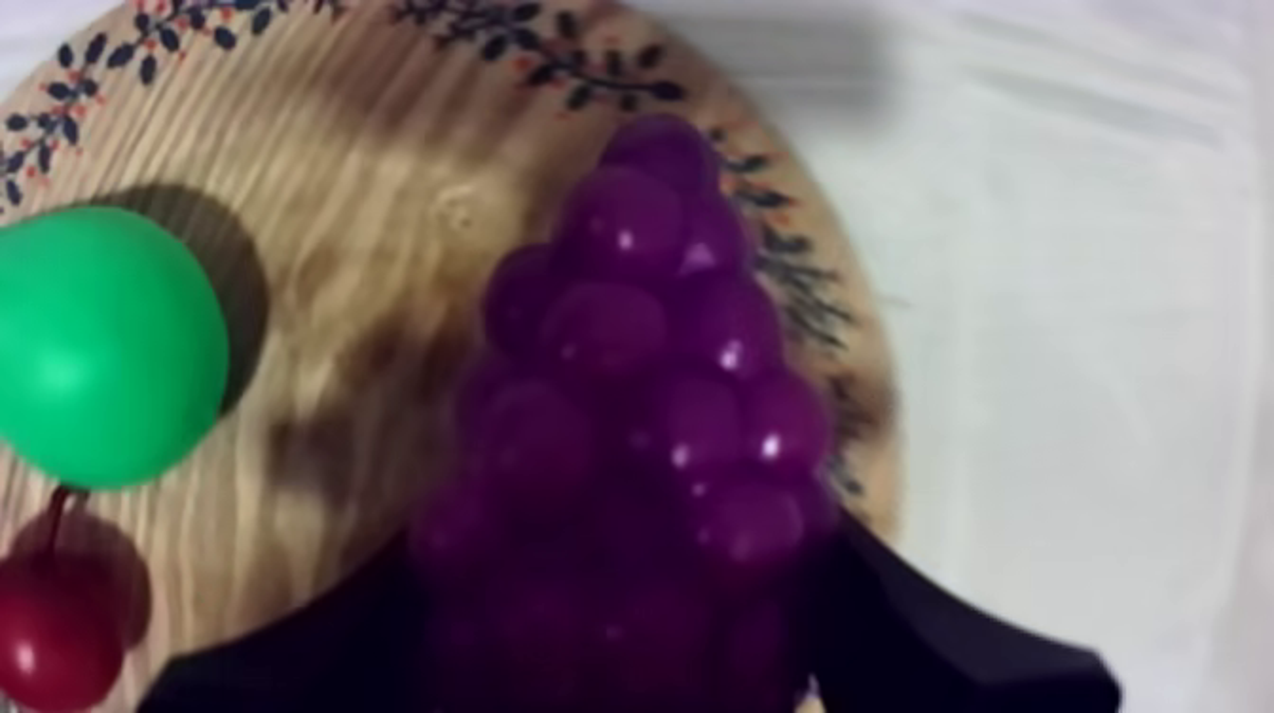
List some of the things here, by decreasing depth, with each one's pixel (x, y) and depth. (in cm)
- round wooden board: [349, 179], 16.3 cm
- green plastic ball: [114, 353], 11.2 cm

